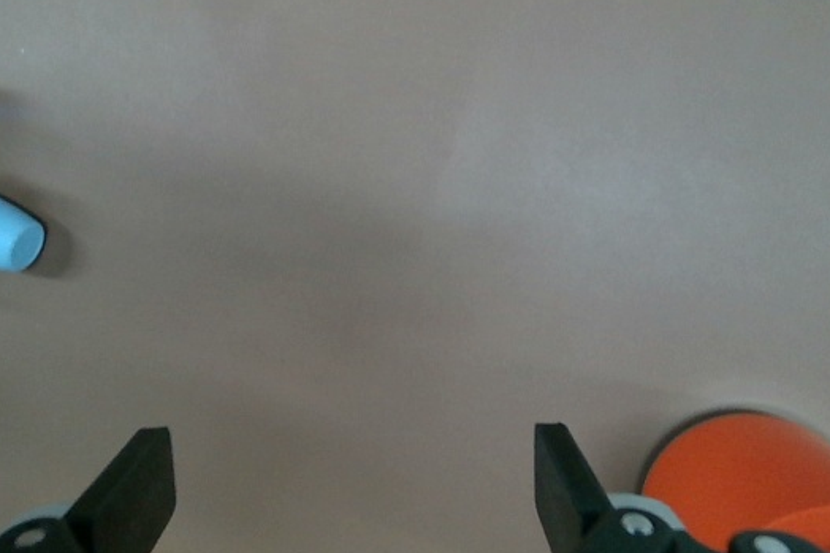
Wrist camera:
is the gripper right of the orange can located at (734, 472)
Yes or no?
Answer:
No.
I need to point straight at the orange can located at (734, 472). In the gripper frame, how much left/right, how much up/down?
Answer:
262 millimetres to the right, then 165 millimetres down.
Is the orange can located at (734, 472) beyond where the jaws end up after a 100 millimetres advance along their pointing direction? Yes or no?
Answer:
Yes.
